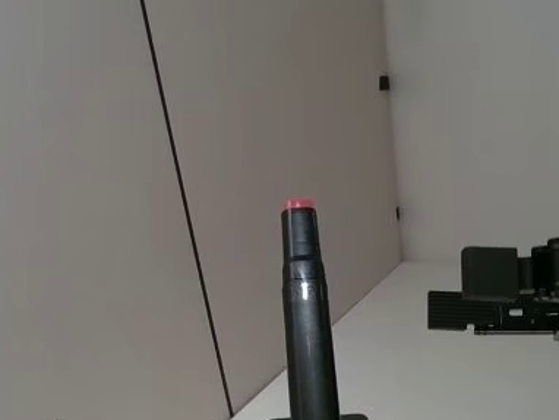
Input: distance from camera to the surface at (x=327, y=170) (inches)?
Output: About 25.4 in.
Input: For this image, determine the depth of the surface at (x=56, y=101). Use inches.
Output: About 14.7 in.
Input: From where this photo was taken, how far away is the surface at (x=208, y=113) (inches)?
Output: About 19.3 in.
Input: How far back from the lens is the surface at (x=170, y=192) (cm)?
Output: About 45.5 cm.
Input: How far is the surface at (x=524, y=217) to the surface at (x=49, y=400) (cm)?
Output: About 57.8 cm.
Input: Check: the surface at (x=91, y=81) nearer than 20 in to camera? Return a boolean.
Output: True
